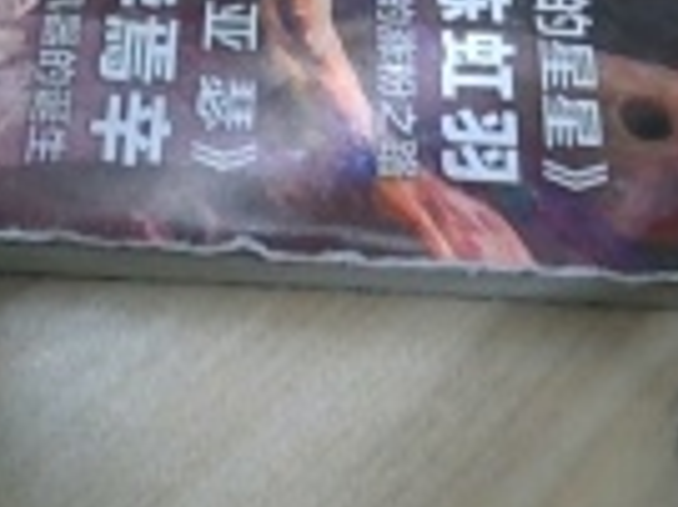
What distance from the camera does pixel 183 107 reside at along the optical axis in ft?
0.35

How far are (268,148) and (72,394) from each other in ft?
0.10

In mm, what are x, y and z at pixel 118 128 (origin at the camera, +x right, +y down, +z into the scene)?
(-22, -12, 105)

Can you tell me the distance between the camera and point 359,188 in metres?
0.11

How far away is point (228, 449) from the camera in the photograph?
0.10 meters

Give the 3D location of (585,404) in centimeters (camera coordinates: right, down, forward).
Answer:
(2.3, 1.4, 10.8)

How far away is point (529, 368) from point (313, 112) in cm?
3.2

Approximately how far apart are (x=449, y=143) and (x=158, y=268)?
0.102 ft

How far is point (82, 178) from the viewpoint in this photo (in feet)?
0.34

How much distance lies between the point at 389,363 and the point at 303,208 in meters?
0.02

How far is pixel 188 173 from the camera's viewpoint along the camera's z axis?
0.10 m

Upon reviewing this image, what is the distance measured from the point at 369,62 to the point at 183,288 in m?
0.03

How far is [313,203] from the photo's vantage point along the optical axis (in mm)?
105

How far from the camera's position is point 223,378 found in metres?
0.10

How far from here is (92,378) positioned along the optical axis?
104 millimetres

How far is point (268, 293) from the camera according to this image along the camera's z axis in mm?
108

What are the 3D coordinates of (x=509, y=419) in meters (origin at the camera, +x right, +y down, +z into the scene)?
(0.016, 0.016, 0.107)
